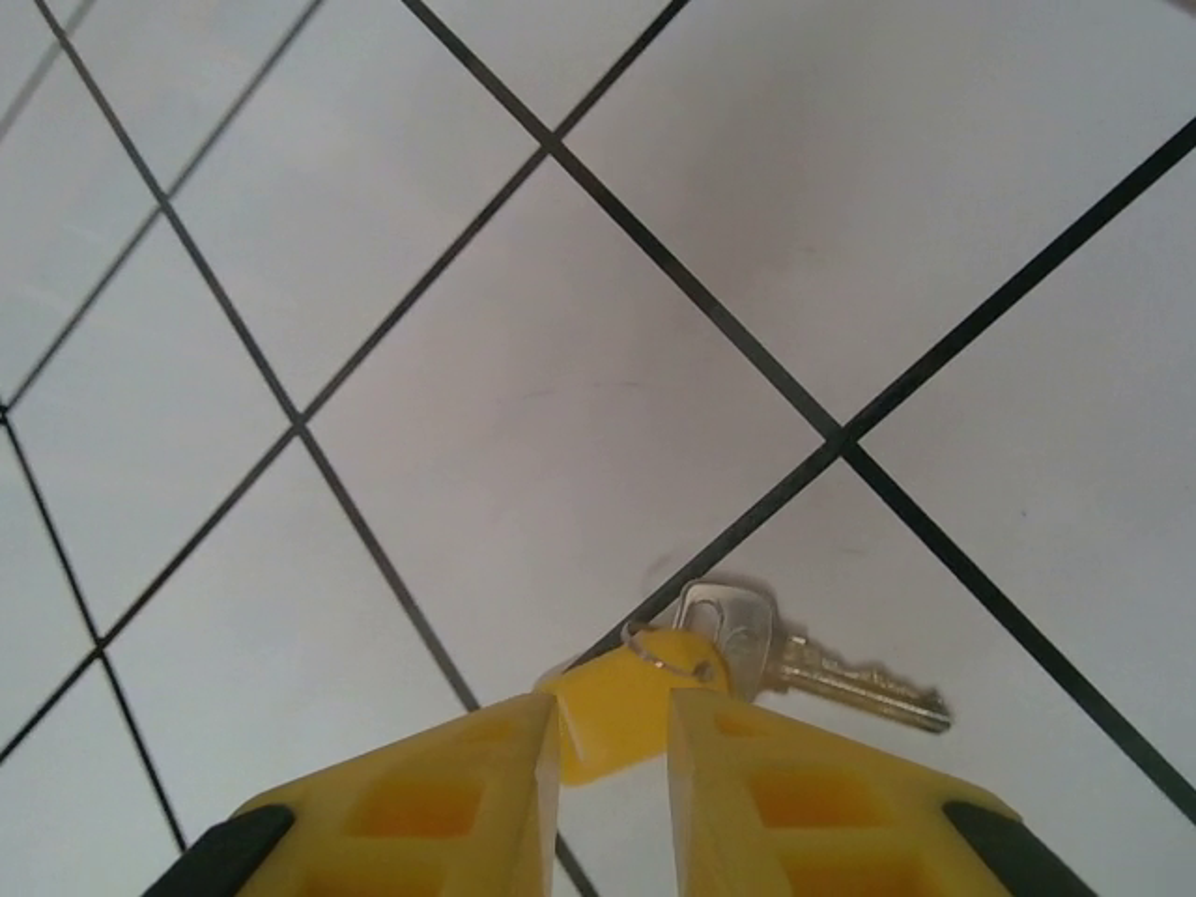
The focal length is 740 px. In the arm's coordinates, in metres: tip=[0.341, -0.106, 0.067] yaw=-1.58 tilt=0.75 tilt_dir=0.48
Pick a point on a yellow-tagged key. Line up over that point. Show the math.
Yellow-tagged key: at (776, 654)
Going straight down, the gripper lands at: (730, 678)
Offset right in the picture ≈ 0.009 m
Offset up in the picture ≈ 0.005 m
Picture right, in the arm's axes = (cos(yaw), sin(yaw)) = (cos(-1.58), sin(-1.58)) = (-0.009, -1.000)
Picture up, in the arm's axes = (-sin(yaw), cos(yaw)) = (1.000, -0.009)
Move = offset right × picture right + offset up × picture up = 0.009 × (-0.009, -1.000) + 0.005 × (1.000, -0.009) = (0.005, -0.009) m
New position = tip + move = (0.341, -0.106) + (0.005, -0.009) = (0.346, -0.115) m
Distance to move = √(0.005² + (-0.009)²) = 0.010 m
Already lined up (within 0.02 m)? 0.010 < 0.02, so yes
